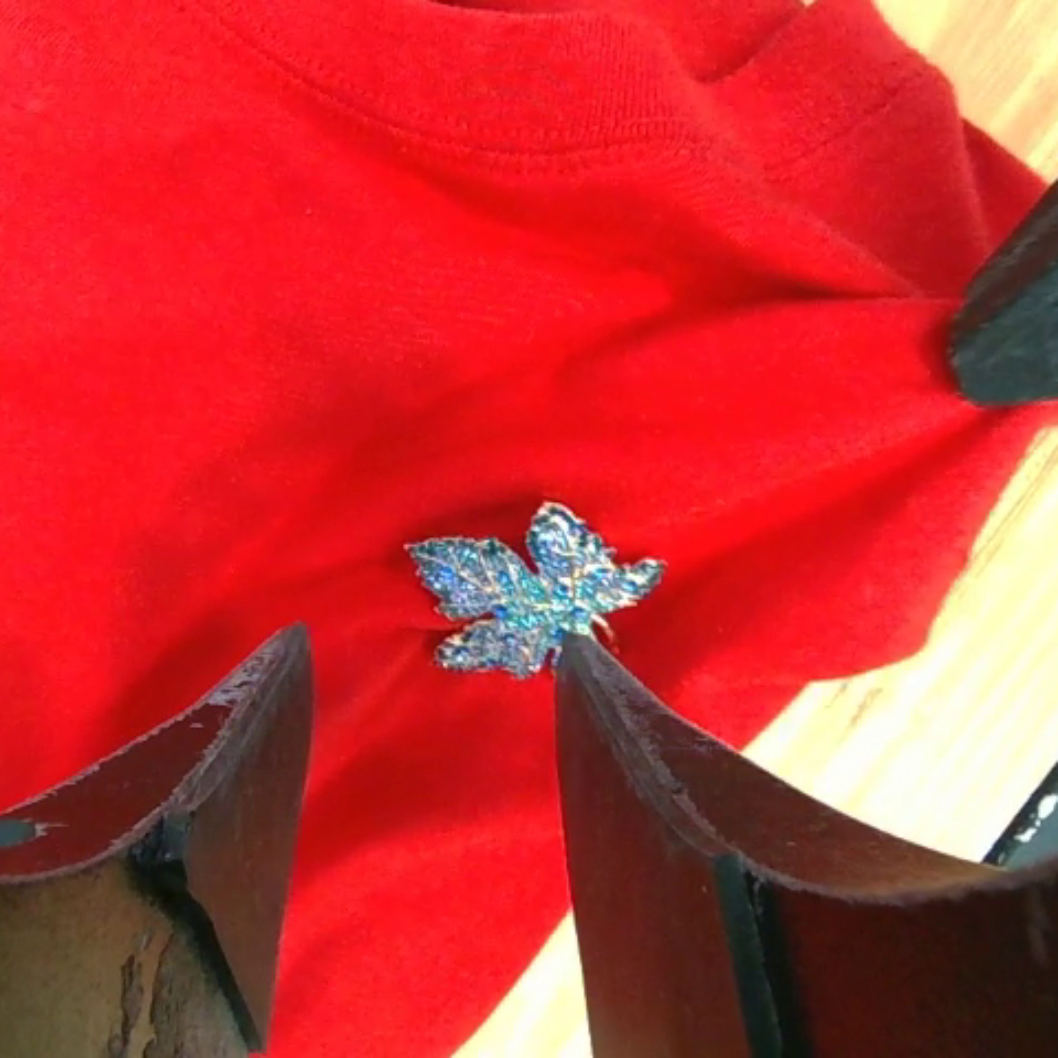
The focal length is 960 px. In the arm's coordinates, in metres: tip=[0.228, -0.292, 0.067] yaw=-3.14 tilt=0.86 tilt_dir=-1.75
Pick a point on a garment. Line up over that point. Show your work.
Garment: pixel (58, 314)
Where the gripper would land: (402, 624)
Offset right in the picture ≈ -0.060 m
Offset up in the picture ≈ 0.053 m
Picture right, in the arm's axes = (cos(yaw), sin(yaw)) = (cos(-3.14), sin(-3.14)) = (-1.000, -0.002)
Picture up, in the arm's axes = (-sin(yaw), cos(yaw)) = (0.002, -1.000)
Move = offset right * picture right + offset up * picture up = -0.060 * (-1.000, -0.002) + 0.053 * (0.002, -1.000) = (0.060, -0.053) m
New position = tip + move = (0.228, -0.292) + (0.060, -0.053) = (0.288, -0.345) m
Distance to move = sqrt(0.060^2 + (-0.053)^2) = 0.080 m
Lined up already (within 0.02 m)? 0.080 >= 0.02, so no
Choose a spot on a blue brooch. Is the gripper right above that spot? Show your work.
Blue brooch: pixel (545, 605)
Where the gripper would land: (402, 624)
Offset right in the picture ≈ 0.024 m
Offset up in the picture ≈ 0.005 m
Picture right, in the arm's axes = (cos(yaw), sin(yaw)) = (cos(-3.14), sin(-3.14)) = (-1.000, -0.002)
Picture up, in the arm's axes = (-sin(yaw), cos(yaw)) = (0.002, -1.000)
Move = offset right * picture right + offset up * picture up = 0.024 * (-1.000, -0.002) + 0.005 * (0.002, -1.000) = (-0.024, -0.005) m
New position = tip + move = (0.228, -0.292) + (-0.024, -0.005) = (0.204, -0.297) m
Distance to move = sqrt((-0.024)^2 + (-0.005)^2) = 0.025 m
Lined up (within 0.02 m)? 0.025 >= 0.02, so no
